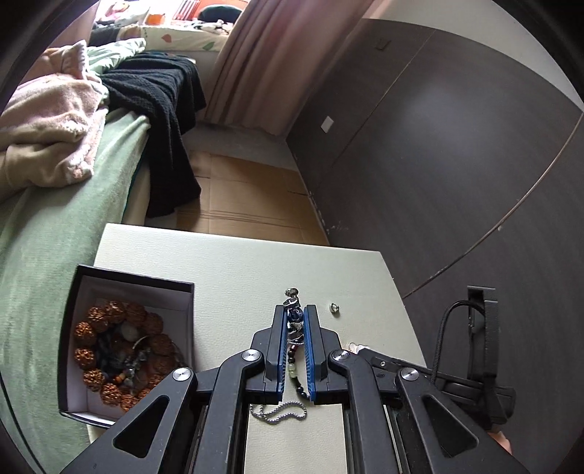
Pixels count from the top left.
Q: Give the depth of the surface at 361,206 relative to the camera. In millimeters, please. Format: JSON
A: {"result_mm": 889}
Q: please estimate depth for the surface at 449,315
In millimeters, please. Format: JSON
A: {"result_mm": 527}
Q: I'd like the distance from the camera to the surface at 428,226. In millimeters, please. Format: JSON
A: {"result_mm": 621}
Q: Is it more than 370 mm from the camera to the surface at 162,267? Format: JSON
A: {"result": false}
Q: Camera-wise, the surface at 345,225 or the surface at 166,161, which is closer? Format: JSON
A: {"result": "surface at 166,161"}
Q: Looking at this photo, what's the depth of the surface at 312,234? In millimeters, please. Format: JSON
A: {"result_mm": 1045}
